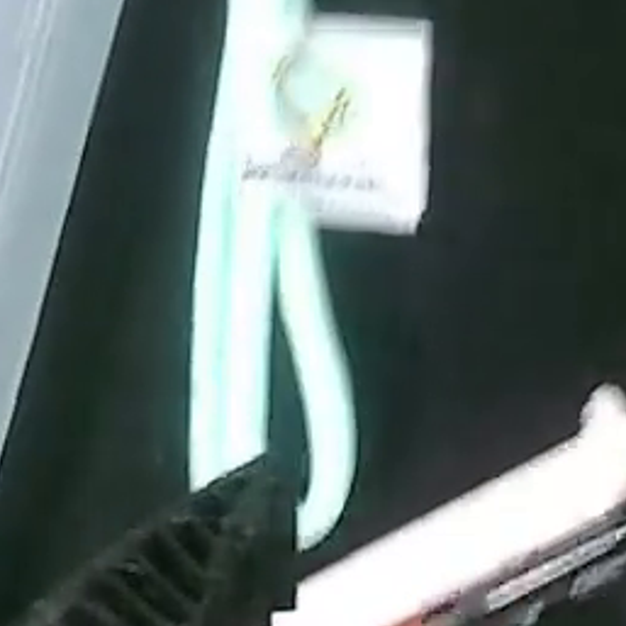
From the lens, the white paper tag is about 6.8 inches away.
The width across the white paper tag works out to 0.9 inches.
